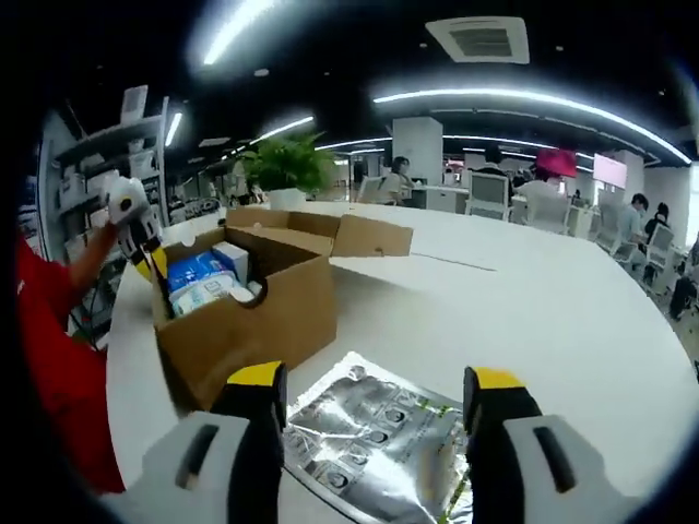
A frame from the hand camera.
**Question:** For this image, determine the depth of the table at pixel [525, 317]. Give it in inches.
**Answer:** 9.7 inches

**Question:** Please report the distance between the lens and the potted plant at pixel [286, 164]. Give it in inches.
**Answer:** 27.9 inches

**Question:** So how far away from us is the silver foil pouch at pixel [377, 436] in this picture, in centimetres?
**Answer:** 13.0 centimetres

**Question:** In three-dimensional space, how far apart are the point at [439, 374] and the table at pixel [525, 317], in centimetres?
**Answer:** 16.1 centimetres

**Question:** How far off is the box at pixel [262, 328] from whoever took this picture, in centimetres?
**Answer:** 16.3 centimetres

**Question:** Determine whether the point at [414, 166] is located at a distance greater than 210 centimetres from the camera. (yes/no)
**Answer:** Yes

